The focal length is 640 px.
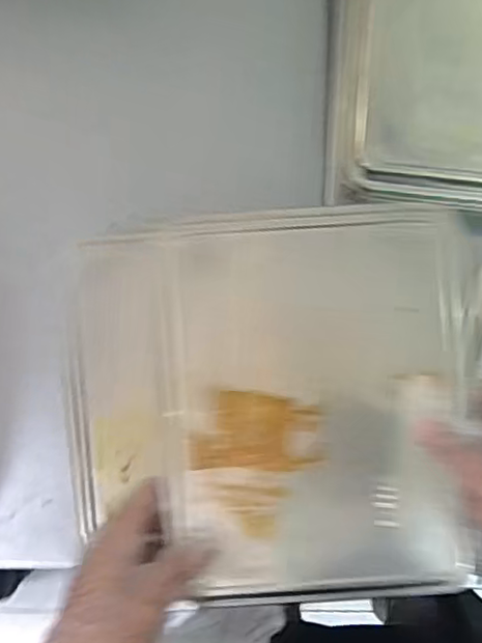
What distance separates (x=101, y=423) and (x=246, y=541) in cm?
17.9

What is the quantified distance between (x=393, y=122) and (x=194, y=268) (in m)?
0.230

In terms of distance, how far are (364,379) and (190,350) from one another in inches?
4.87

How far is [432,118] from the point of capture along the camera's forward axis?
0.565 meters

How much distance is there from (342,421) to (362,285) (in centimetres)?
9.5

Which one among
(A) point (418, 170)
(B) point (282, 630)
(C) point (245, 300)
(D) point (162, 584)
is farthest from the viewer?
(A) point (418, 170)

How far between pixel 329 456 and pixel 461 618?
0.279 m

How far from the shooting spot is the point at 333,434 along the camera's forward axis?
0.445 meters

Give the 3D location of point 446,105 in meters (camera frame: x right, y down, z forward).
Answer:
(0.177, -0.179, 0.566)

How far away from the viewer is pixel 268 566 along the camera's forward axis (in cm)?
43.9

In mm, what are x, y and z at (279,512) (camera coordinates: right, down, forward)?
(27, 138, 444)

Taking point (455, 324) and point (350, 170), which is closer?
point (455, 324)

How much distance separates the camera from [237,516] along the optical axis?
44.4cm

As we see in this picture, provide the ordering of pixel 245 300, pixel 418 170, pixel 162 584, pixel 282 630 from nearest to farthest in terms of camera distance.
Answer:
pixel 162 584
pixel 245 300
pixel 282 630
pixel 418 170

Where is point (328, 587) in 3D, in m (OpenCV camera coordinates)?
(0.062, 0.193, 0.435)

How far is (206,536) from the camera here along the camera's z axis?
0.442 meters

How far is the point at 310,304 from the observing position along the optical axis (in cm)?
44.9

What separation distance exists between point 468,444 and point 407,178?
0.856 feet

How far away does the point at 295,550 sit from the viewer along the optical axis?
1.445 ft

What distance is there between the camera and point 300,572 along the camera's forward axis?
43.8 cm

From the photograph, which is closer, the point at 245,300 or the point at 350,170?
the point at 245,300

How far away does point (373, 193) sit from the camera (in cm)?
58.1

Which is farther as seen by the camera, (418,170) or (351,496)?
(418,170)
